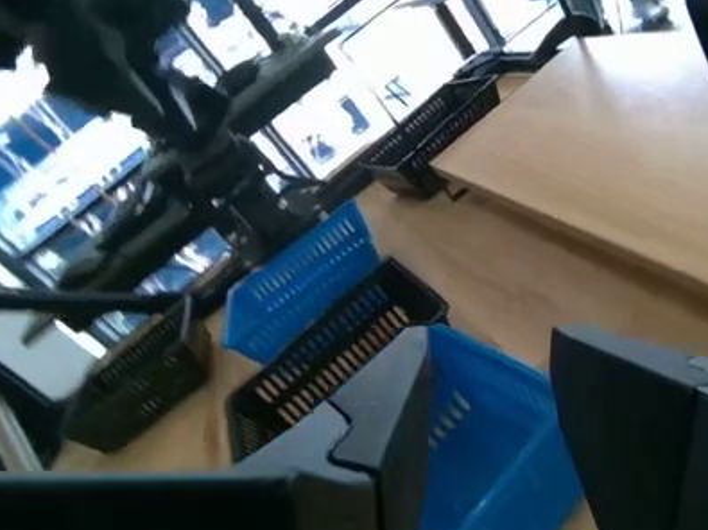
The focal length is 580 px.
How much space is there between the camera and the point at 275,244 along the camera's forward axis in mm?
743

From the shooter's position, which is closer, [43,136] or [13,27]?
[13,27]

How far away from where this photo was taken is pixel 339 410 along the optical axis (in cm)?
7.2

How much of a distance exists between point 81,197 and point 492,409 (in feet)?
11.94

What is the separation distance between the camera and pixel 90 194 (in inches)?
139.89

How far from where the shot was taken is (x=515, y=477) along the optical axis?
0.22 meters

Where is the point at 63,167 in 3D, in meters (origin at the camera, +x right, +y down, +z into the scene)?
(-1.588, -0.546, 3.471)

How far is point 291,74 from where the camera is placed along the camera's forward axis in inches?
42.85

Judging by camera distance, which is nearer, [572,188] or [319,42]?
[572,188]

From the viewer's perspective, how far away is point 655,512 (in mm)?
64

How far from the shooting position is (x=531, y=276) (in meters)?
0.38

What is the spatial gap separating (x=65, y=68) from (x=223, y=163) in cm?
29.5

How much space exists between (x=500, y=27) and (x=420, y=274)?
3320 millimetres

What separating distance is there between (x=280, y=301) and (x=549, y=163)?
11.89 inches

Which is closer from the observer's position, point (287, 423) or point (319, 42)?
point (287, 423)

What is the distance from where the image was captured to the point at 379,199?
674 millimetres

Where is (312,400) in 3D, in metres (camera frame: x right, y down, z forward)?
(-0.029, 0.101, 0.448)

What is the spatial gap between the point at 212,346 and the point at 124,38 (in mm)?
351

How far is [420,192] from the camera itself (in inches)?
23.45

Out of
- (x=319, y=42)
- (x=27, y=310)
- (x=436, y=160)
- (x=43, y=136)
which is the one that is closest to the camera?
(x=436, y=160)

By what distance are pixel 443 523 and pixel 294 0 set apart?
150.41 inches

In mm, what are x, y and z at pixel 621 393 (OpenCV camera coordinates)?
(35, 17, 73)

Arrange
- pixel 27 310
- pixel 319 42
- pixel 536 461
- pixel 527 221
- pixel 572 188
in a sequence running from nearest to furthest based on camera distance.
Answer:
pixel 536 461, pixel 572 188, pixel 527 221, pixel 27 310, pixel 319 42
